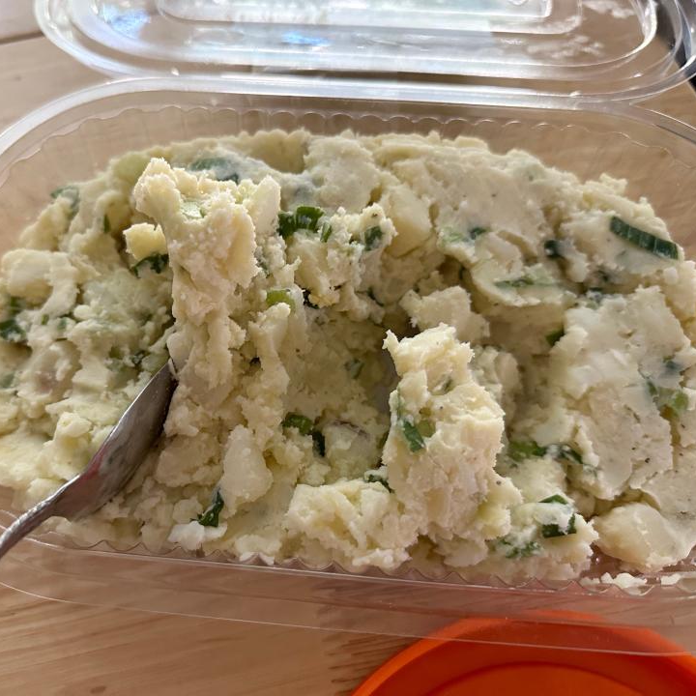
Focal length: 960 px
> How far is the chopped green onion at (644, 239) from where the picture was taken? No need to be exact.
20 centimetres
